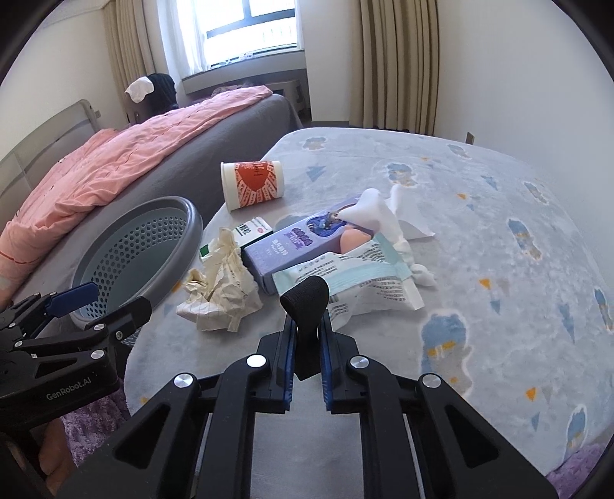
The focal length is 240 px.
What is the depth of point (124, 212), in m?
0.372
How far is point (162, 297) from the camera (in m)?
0.223
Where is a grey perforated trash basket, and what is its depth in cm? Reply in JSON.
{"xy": [150, 247], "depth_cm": 40.3}
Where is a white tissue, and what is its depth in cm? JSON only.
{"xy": [225, 293], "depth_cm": 18.3}
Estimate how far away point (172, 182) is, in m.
0.475
